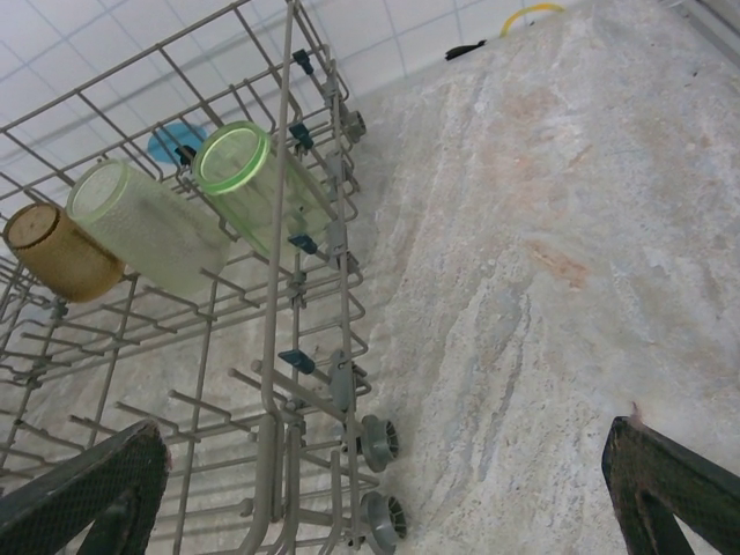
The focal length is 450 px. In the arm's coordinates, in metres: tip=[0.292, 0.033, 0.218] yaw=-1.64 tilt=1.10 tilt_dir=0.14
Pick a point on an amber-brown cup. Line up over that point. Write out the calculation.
Amber-brown cup: pixel (58, 256)
Where the gripper would land: (523, 533)
Gap right in the image ≈ -0.337 m
Gap up in the image ≈ 0.207 m
Image right, in the arm's axes = (cos(yaw), sin(yaw)) = (cos(-1.64), sin(-1.64)) = (-0.069, -0.998)
Image up, in the arm's axes = (-sin(yaw), cos(yaw)) = (0.998, -0.069)
Move = gap right × image right + gap up × image up = -0.337 × (-0.069, -0.998) + 0.207 × (0.998, -0.069) = (0.230, 0.322) m
Target = tip + move = (0.292, 0.033) + (0.230, 0.322) = (0.522, 0.355) m
Distance to move = √(0.230² + 0.322²) = 0.396 m
Lined up already (within 0.02 m)? 0.396 ≥ 0.02, so no
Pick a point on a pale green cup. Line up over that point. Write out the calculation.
Pale green cup: pixel (145, 226)
Where the gripper would land: (523, 533)
Gap right in the image ≈ -0.231 m
Gap up in the image ≈ 0.203 m
Image right, in the arm's axes = (cos(yaw), sin(yaw)) = (cos(-1.64), sin(-1.64)) = (-0.069, -0.998)
Image up, in the arm's axes = (-sin(yaw), cos(yaw)) = (0.998, -0.069)
Move = gap right × image right + gap up × image up = -0.231 × (-0.069, -0.998) + 0.203 × (0.998, -0.069) = (0.219, 0.217) m
Target = tip + move = (0.292, 0.033) + (0.219, 0.217) = (0.511, 0.250) m
Distance to move = √(0.219² + 0.217²) = 0.308 m
Lined up already (within 0.02 m)? 0.308 ≥ 0.02, so no
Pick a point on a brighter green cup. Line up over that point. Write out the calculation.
Brighter green cup: pixel (249, 186)
Where the gripper would land: (523, 533)
Gap right in the image ≈ -0.137 m
Gap up in the image ≈ 0.211 m
Image right, in the arm's axes = (cos(yaw), sin(yaw)) = (cos(-1.64), sin(-1.64)) = (-0.069, -0.998)
Image up, in the arm's axes = (-sin(yaw), cos(yaw)) = (0.998, -0.069)
Move = gap right × image right + gap up × image up = -0.137 × (-0.069, -0.998) + 0.211 × (0.998, -0.069) = (0.220, 0.122) m
Target = tip + move = (0.292, 0.033) + (0.220, 0.122) = (0.512, 0.155) m
Distance to move = √(0.220² + 0.122²) = 0.252 m
Lined up already (within 0.02 m)? 0.252 ≥ 0.02, so no
